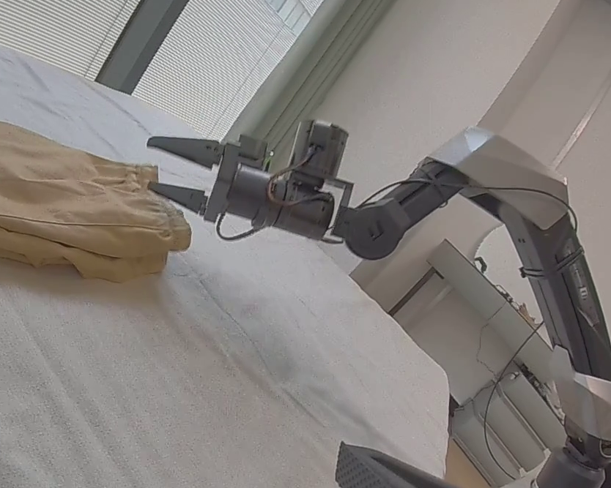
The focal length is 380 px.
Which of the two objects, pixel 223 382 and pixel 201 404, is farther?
pixel 223 382

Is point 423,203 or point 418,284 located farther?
point 418,284

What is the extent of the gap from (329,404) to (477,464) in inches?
97.50

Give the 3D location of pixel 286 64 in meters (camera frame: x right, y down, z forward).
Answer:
(-0.049, -0.888, 1.845)

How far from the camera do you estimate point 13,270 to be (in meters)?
0.248

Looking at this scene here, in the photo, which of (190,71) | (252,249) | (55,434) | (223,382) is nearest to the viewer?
(55,434)

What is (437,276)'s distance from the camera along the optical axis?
2.559 meters

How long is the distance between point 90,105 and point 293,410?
83.5 centimetres

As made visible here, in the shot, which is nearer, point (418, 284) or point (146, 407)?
point (146, 407)

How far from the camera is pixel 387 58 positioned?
2.111 metres

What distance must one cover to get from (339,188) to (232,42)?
1508mm

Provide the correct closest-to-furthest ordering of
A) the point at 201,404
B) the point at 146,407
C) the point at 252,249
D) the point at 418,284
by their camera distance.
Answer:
the point at 146,407 < the point at 201,404 < the point at 252,249 < the point at 418,284

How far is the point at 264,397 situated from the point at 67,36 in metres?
1.375

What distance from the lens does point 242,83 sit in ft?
6.015

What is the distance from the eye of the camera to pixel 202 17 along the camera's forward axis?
1.406 meters

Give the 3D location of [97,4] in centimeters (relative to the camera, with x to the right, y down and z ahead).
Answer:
(-66.4, -89.4, 109.8)

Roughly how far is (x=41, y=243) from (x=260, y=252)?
51.7 centimetres

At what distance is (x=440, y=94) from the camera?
204.4 cm

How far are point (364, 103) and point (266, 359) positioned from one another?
1.952 m

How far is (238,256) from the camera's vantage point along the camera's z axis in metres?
0.656

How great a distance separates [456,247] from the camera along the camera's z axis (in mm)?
2362

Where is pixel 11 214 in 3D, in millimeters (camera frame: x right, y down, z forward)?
(-229, -28, 241)

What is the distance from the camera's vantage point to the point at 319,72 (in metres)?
2.029
